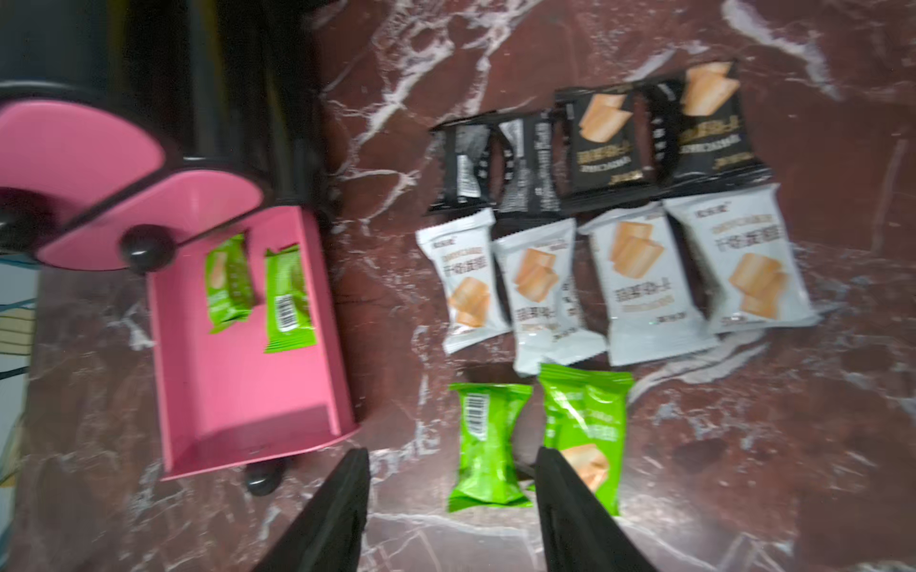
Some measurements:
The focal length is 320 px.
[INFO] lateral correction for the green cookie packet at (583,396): Right
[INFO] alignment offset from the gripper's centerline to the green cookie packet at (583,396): 7.7 cm to the right, 5.3 cm down
